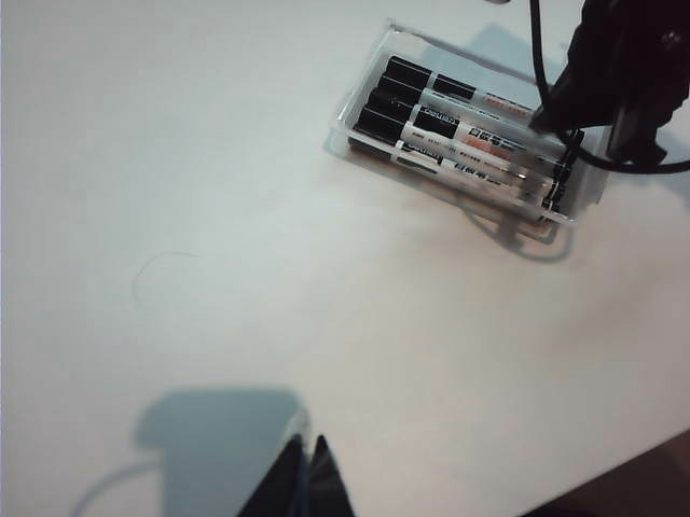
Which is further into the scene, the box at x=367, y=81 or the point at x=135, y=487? The box at x=367, y=81.
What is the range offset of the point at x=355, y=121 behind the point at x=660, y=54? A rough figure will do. 0.12 m.
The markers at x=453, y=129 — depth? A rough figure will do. 0.33 m.
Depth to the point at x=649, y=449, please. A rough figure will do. 0.28 m.
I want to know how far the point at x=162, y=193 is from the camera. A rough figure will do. 0.32 m.
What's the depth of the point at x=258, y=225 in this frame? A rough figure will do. 0.31 m.
